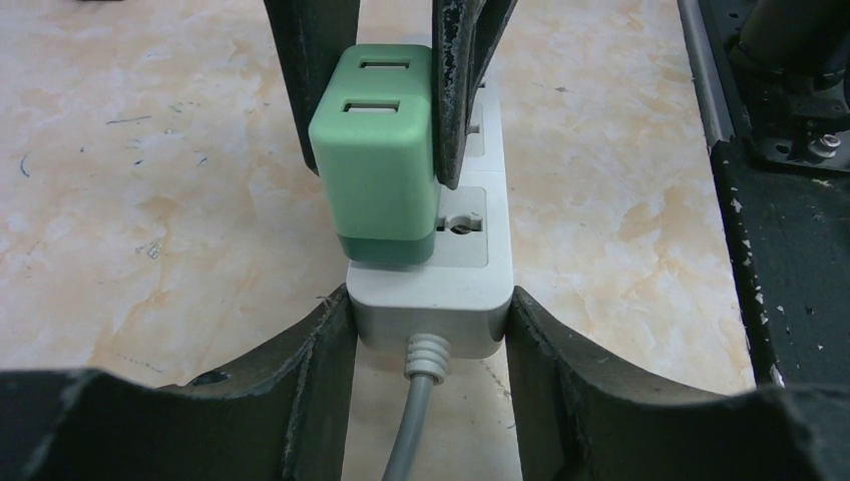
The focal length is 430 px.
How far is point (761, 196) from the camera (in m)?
0.225
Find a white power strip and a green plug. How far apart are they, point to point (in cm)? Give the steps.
White power strip: pixel (441, 298), depth ≈ 11.9 cm
Green plug: pixel (370, 124), depth ≈ 8.9 cm
Difference in the image plane ≈ 4.3 cm
Depth difference = 11.9 - 8.9 = 3.0 cm
Distance = √(difference in the image plane² + depth difference²) = √(4.3² + 3.0²) = 5.2 cm
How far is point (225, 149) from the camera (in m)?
0.238
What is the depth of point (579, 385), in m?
0.075
